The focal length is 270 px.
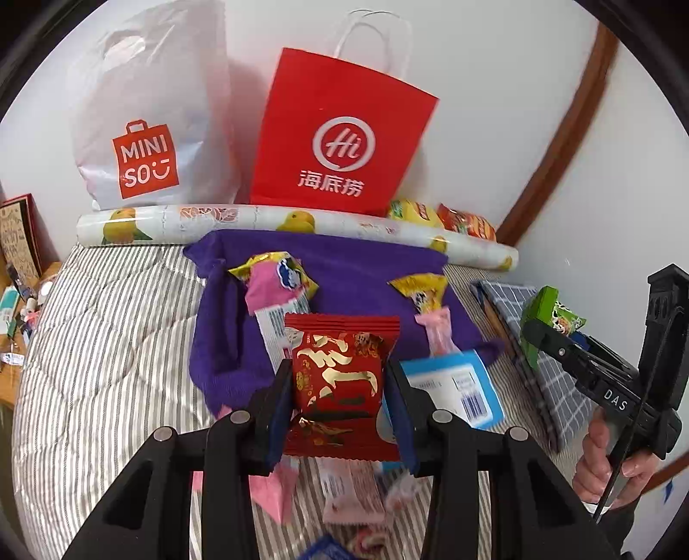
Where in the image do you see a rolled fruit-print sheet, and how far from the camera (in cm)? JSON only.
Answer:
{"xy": [297, 224], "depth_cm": 33.7}

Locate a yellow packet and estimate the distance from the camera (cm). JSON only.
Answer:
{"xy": [424, 293], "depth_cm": 33.9}

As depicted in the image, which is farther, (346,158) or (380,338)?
(346,158)

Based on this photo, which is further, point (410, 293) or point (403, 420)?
point (410, 293)

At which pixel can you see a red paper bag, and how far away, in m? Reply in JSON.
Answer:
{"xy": [340, 134], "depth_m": 0.302}

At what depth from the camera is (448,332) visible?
32.1 centimetres

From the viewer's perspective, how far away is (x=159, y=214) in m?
0.265

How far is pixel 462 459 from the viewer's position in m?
0.056

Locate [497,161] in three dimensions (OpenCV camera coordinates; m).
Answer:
(0.384, -0.334, 0.496)

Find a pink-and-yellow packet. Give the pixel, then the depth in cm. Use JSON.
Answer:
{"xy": [276, 280], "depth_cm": 23.7}

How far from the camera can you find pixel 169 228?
0.908ft

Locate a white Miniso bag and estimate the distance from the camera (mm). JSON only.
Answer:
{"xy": [151, 121], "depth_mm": 191}

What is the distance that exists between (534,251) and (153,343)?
33.87 inches

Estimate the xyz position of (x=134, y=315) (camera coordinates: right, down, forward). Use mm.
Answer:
(-225, 19, 226)

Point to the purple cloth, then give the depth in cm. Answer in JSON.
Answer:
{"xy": [353, 267], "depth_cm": 37.4}

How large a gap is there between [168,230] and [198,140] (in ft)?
0.389

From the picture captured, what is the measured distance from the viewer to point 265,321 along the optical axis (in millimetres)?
215

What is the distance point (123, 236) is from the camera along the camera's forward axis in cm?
25.5

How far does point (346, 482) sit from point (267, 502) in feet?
0.211

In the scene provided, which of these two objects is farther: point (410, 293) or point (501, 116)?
point (501, 116)

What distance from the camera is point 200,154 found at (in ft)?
0.834

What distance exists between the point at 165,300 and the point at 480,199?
70.6 centimetres

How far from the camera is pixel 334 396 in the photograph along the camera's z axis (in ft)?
0.319
